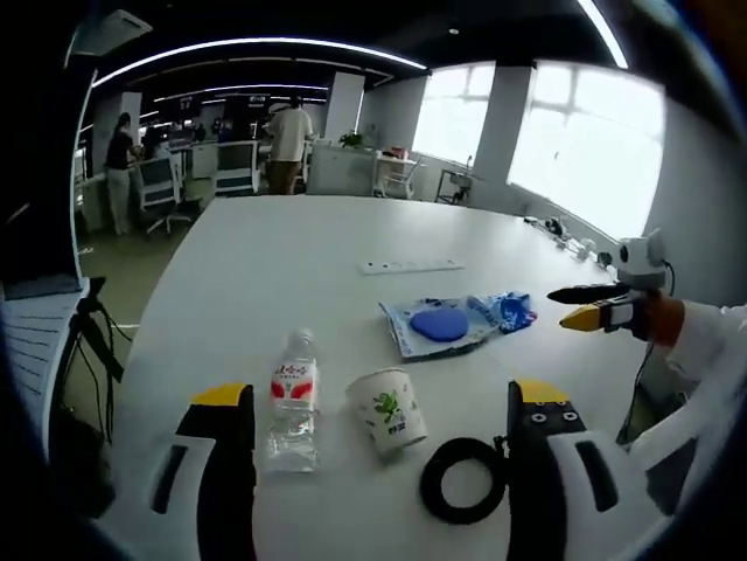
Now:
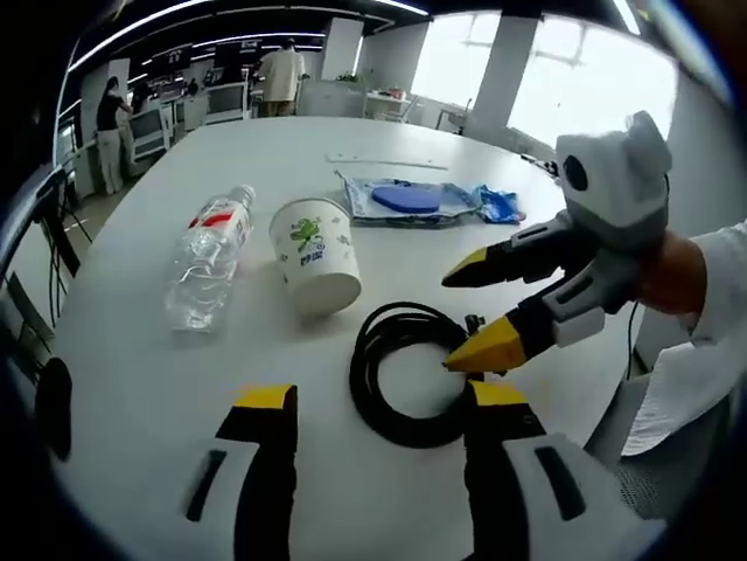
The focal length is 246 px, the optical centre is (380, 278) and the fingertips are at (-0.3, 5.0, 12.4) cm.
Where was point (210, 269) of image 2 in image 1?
[306, 429]
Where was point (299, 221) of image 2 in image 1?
[379, 395]
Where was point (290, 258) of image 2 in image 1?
[377, 426]
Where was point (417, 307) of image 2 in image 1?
[465, 440]
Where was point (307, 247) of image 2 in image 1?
[392, 419]
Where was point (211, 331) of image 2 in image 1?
[312, 470]
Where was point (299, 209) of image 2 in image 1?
[376, 382]
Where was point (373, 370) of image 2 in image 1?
[441, 485]
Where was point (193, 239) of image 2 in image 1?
[289, 411]
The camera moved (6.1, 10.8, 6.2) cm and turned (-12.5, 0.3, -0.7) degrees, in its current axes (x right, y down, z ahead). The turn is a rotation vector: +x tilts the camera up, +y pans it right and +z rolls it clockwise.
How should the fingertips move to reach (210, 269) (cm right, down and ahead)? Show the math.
Match in image 1: (306, 429)
Lens distortion: too large to triangulate
Depth by eye ≈ 15.4 cm
Right of the camera ≈ -12.9 cm
Down from the camera ≈ -0.7 cm
From the fingertips = (right, down, depth) − fingertips = (-12.9, -0.7, 15.4) − (-0.3, 5.0, 12.4) = (-12.6, -5.7, 3.0) cm
Between the fingers? no
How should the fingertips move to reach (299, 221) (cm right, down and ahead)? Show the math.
Match in image 1: (379, 395)
Lens distortion: too large to triangulate
Depth by eye ≈ 18.1 cm
Right of the camera ≈ -6.3 cm
Down from the camera ≈ -4.4 cm
From the fingertips = (right, down, depth) − fingertips = (-6.3, -4.4, 18.1) − (-0.3, 5.0, 12.4) = (-6.0, -9.4, 5.7) cm
Between the fingers? no
